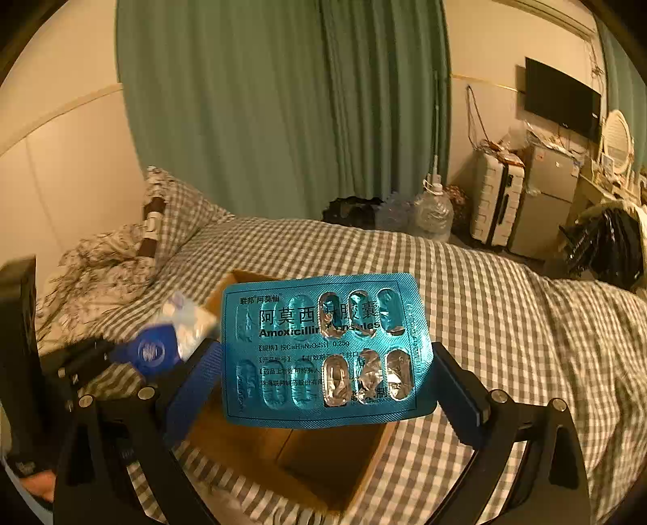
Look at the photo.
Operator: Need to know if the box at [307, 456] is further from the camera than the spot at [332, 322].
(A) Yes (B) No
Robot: A
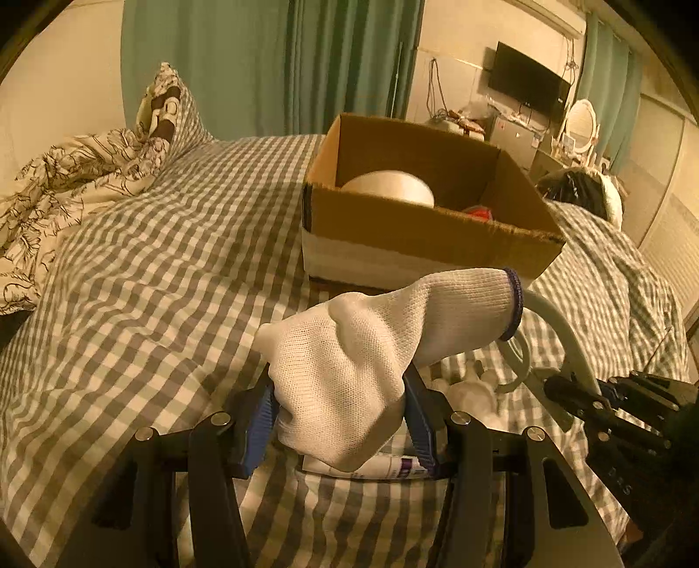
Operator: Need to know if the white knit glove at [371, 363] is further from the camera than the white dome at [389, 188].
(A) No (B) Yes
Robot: A
